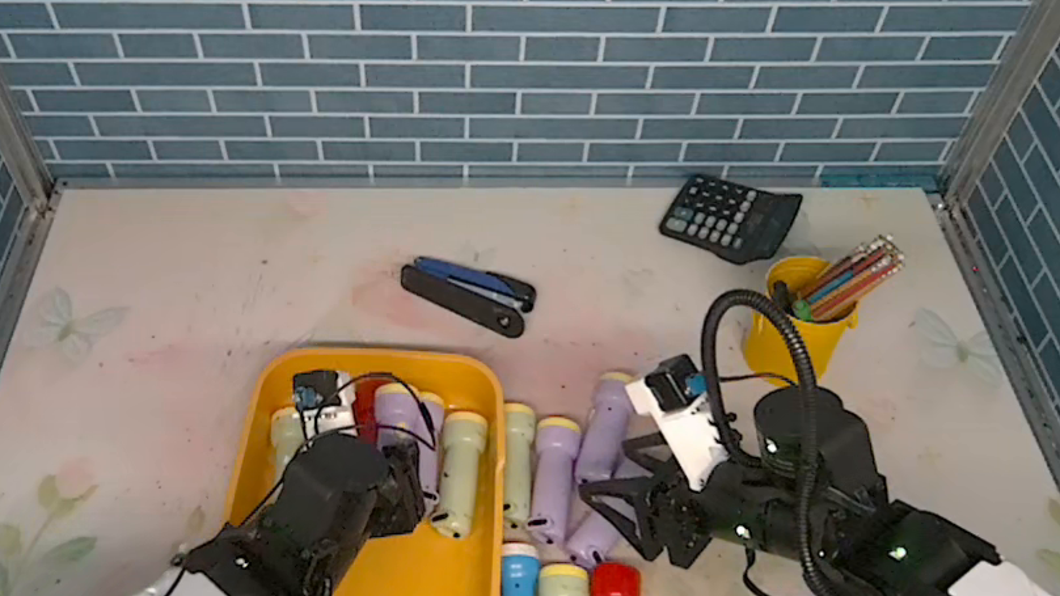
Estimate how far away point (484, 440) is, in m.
0.961
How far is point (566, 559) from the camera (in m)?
0.907
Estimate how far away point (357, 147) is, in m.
1.245
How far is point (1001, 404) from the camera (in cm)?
105.1
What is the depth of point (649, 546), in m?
0.721
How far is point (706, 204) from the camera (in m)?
1.201
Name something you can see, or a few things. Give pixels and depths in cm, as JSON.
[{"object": "black desk calculator", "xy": [742, 225], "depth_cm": 117.3}, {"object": "blue flashlight", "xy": [522, 573], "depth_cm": 87.8}, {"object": "green flashlight beside tray", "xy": [520, 418], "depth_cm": 97.8}, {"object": "coloured pens bundle", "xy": [865, 269], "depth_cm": 94.9}, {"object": "black and blue stapler", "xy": [498, 301], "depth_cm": 110.1}]
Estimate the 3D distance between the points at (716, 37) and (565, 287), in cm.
33.8
